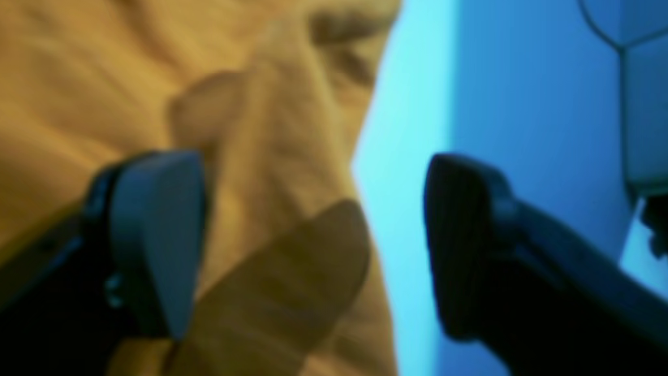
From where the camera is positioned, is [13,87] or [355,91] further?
[355,91]

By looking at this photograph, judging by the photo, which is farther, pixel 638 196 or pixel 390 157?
pixel 638 196

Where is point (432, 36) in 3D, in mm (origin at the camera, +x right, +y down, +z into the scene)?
(47, -73, 221)

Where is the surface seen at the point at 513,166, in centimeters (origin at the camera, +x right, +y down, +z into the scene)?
(9.7, -1.1, 24.8)

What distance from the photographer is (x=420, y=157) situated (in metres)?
0.204

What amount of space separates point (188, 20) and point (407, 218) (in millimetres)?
115

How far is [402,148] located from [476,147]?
53 mm

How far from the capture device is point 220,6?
0.512ft

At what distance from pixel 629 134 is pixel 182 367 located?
338mm

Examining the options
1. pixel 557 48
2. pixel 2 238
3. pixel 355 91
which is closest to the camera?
pixel 2 238

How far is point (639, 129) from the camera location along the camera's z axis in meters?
0.322

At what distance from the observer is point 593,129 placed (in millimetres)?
311

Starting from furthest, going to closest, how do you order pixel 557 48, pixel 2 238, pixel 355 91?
pixel 557 48 → pixel 355 91 → pixel 2 238

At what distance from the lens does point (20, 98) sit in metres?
0.115

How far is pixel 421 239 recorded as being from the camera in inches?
7.79

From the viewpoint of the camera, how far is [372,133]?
0.619ft

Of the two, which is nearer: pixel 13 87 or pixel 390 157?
pixel 13 87

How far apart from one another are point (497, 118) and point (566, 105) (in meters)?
0.079

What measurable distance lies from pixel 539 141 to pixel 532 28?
7.1 cm

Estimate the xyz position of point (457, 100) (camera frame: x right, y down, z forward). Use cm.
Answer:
(6.1, -4.3, 22.6)

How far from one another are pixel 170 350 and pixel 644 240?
1.155ft

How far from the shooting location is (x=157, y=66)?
138 mm

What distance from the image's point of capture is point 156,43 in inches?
5.55
